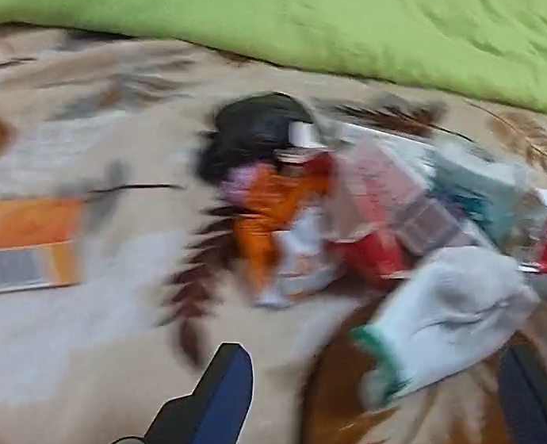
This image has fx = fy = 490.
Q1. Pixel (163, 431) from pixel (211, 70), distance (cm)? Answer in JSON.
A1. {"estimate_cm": 44.2}

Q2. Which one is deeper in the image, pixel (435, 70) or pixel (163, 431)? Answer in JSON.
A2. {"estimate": "pixel (435, 70)"}

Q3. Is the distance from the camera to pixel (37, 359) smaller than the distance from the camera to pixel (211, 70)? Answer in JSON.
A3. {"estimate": true}

